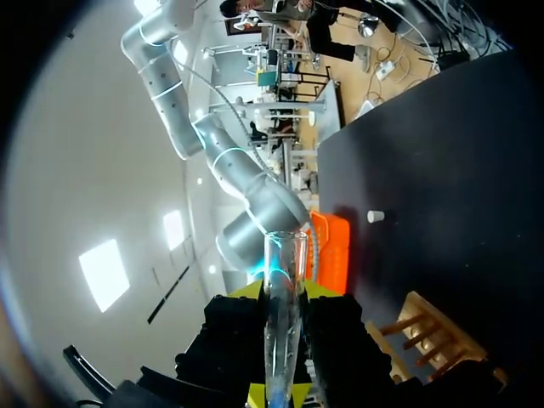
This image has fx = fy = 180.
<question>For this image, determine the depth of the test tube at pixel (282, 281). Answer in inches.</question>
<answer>3.9 in</answer>
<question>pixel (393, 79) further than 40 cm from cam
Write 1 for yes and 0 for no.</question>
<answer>1</answer>
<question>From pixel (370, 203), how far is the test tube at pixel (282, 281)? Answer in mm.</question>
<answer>303 mm</answer>
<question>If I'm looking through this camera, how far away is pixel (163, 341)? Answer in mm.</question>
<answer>1689 mm</answer>
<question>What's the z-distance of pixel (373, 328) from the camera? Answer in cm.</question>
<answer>18.4 cm</answer>
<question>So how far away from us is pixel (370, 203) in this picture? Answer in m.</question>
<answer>0.335 m</answer>
